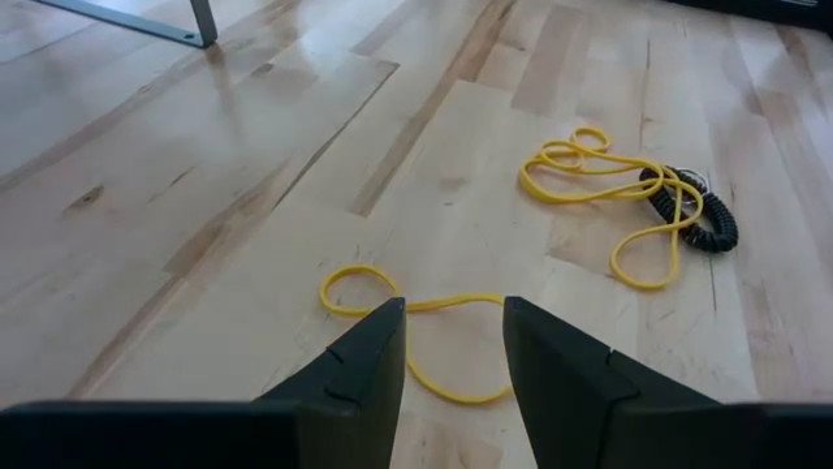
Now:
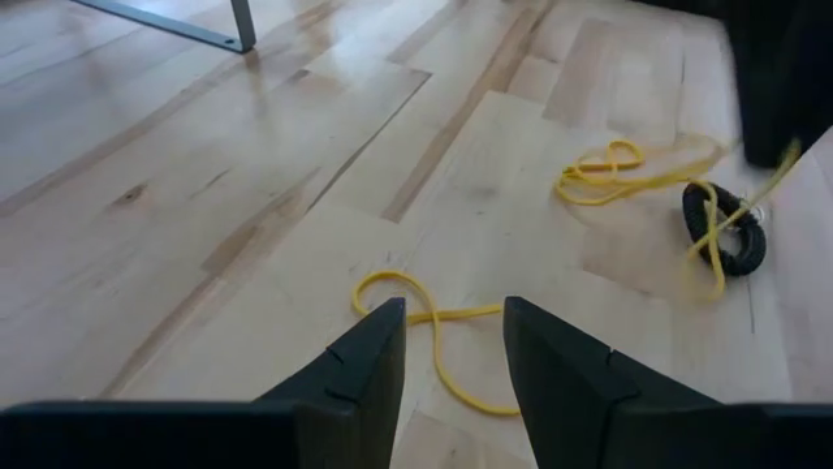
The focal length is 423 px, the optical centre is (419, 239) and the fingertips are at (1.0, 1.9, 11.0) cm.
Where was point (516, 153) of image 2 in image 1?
[484, 142]
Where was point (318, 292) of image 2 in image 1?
[285, 289]
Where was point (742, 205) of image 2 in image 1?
[706, 188]
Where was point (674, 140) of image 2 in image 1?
[640, 125]
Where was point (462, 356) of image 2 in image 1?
[429, 347]
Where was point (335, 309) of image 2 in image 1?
[302, 305]
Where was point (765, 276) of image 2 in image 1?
[728, 256]
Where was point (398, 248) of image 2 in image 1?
[367, 242]
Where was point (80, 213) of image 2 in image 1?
[33, 217]
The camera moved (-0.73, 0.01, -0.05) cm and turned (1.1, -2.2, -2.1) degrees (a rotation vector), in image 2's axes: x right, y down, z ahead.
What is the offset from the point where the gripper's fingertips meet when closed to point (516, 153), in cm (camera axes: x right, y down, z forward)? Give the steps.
Same point in image 1: (484, 142)
Lens distortion: small
With the camera's turn undone = (484, 142) rotated by (-1.1, 2.2, 2.1) degrees = (504, 153)
Parallax in x = 504 - 516 = -12 px
Pixels from centre = 504 - 419 = 85 px
Depth = (focal length * move right - pixels from centre * move ahead) / parallax = (423 * (-0.73) - 85 * (-0.05)) / (-12) = (-308.79 - (-4.25)) / (-12) = -304.54 / (-12) = 25.4 cm
Right of the camera = (x - centre x) * depth / focal length = (516 - 419) * 25.4 / 423 = 5.8 cm
Down from the camera = (y - centre y) * depth / focal length = (153 - 239) * 25.4 / 423 = -5.2 cm
Offset = (right, down, depth) - fingertips = (5.8, -5.2, 25.4) - (1.0, 1.9, 11.0) = (4.8, -7.1, 14.4) cm
Between the fingers? no
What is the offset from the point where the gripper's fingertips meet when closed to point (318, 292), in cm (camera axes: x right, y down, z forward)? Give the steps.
Same point in image 1: (285, 289)
Lens distortion: small
With the camera's turn undone = (285, 289) rotated by (-1.1, 2.2, 2.1) degrees = (301, 292)
Parallax in x = 301 - 318 = -17 px
Pixels from centre = 301 - 419 = -118 px
Depth = (focal length * move right - pixels from centre * move ahead) / parallax = (423 * (-0.73) - (-118) * (-0.05)) / (-17) = (-308.79 - 5.9) / (-17) = -314.69 / (-17) = 18.5 cm
Right of the camera = (x - centre x) * depth / focal length = (318 - 419) * 18.5 / 423 = -4.4 cm
Down from the camera = (y - centre y) * depth / focal length = (292 - 239) * 18.5 / 423 = 2.3 cm
Offset = (right, down, depth) - fingertips = (-4.4, 2.3, 18.5) - (1.0, 1.9, 11.0) = (-5.4, 0.4, 7.5) cm
Between the fingers? no
